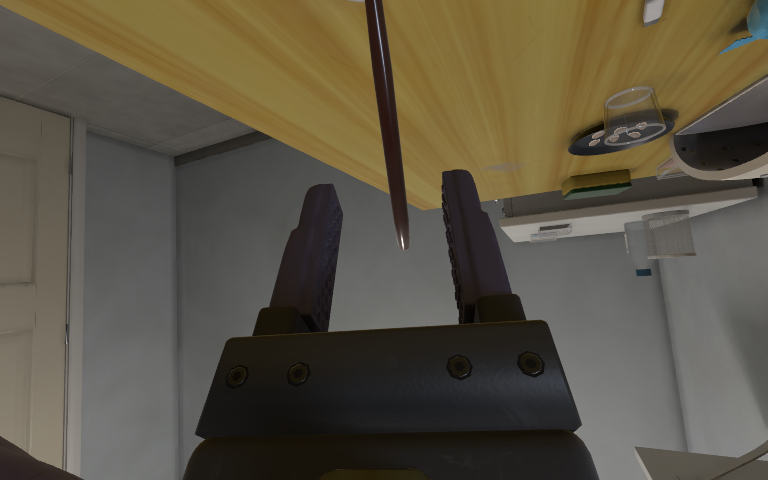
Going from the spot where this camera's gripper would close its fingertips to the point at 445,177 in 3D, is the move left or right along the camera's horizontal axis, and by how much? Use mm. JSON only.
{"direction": "right", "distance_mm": 19}

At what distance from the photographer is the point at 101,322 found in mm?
1784

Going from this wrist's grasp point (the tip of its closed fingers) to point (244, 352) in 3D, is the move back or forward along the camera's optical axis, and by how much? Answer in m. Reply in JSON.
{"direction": "back", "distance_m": 0.057}

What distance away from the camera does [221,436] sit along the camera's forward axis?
0.062 meters

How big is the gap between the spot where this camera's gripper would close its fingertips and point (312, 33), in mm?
141

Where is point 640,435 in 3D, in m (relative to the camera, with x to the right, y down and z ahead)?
(0.888, 0.677, 1.170)

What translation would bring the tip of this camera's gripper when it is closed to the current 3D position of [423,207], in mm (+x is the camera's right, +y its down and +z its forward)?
(90, -58, 661)

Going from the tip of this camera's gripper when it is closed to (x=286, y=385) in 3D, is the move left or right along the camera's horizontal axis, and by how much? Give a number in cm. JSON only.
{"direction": "left", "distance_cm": 2.1}

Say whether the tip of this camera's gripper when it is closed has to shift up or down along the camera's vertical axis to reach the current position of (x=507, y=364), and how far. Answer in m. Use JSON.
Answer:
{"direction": "down", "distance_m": 0.041}

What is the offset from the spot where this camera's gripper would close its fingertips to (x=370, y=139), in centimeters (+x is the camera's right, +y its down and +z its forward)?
(-1.7, -9.3, 24.4)

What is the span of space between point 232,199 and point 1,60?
102.0 centimetres

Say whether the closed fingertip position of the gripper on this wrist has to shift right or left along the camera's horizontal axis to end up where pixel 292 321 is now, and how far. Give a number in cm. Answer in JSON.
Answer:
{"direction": "left", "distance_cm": 2.5}

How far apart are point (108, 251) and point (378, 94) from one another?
227.7 cm

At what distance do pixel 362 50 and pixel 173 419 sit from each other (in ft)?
8.380

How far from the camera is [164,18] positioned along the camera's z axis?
0.187m

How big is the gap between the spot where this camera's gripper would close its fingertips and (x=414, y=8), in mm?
132

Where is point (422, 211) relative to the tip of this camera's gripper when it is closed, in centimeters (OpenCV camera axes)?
(17.4, -11.2, 141.3)

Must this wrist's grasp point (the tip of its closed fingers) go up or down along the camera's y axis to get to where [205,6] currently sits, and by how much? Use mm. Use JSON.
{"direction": "up", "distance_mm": 107}

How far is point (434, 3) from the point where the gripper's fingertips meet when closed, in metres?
0.134

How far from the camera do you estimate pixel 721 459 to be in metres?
0.680
